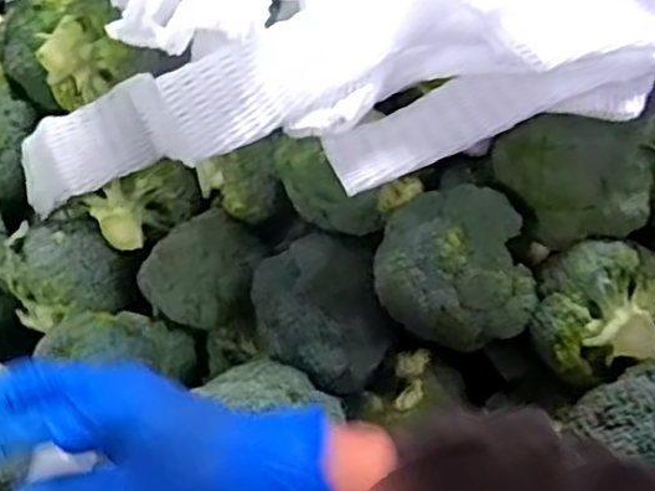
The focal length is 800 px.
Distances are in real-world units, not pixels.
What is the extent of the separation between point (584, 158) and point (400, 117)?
13.4 cm

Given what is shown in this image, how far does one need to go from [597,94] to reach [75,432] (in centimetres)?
39.4

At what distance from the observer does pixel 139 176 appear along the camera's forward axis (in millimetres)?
706

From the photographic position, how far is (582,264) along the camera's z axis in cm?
56.1

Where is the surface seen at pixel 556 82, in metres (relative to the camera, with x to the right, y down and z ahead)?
(0.153, -0.109, 0.536)

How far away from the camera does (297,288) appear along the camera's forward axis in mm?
619

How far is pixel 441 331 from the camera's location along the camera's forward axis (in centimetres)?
58.0

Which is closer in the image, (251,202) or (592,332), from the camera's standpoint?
(592,332)

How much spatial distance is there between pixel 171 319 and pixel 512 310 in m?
0.285

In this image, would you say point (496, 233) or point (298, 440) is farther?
point (496, 233)

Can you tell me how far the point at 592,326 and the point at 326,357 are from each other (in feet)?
0.646

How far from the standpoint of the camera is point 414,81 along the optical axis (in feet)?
1.919

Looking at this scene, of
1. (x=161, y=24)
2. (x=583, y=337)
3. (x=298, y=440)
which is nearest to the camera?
(x=298, y=440)

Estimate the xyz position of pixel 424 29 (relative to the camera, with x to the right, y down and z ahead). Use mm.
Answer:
(63, -139, 515)

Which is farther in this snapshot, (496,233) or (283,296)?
(283,296)

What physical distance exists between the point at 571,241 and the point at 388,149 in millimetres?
153

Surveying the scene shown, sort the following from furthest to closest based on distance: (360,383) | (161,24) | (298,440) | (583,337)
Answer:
1. (360,383)
2. (583,337)
3. (161,24)
4. (298,440)

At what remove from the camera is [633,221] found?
22.20 inches

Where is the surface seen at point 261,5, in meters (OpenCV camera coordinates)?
(-0.043, -0.156, 0.522)

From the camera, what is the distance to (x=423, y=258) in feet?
1.807

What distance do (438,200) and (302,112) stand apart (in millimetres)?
120

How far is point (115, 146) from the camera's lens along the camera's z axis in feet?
2.206

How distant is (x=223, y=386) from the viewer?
58.5 centimetres
